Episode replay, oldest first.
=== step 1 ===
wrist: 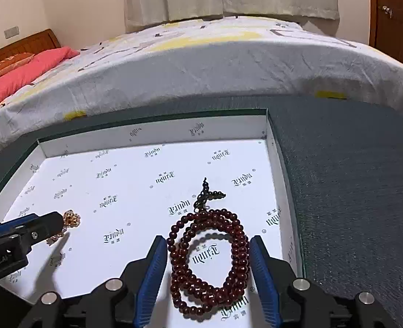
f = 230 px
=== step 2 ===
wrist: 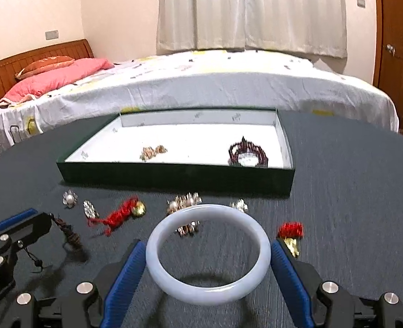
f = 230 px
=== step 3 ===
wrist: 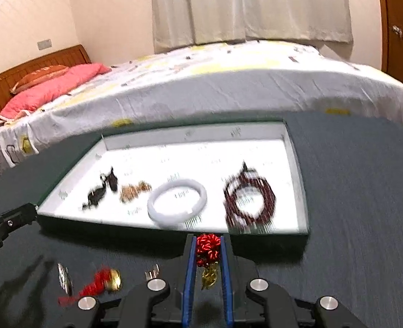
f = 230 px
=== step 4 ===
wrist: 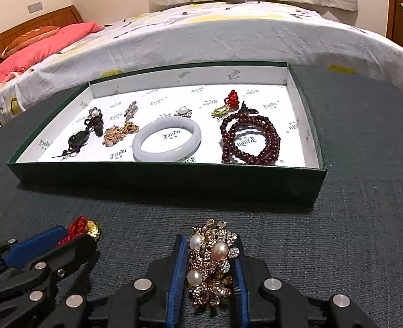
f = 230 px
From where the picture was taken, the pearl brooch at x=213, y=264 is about ten centimetres away.
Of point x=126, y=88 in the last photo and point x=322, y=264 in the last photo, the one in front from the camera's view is point x=322, y=264 in the last photo.
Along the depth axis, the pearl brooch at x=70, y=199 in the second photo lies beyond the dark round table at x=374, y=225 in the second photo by seven centimetres.
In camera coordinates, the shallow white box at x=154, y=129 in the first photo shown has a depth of twenty-five centimetres.
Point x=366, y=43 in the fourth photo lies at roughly thirty-six centimetres from the camera.
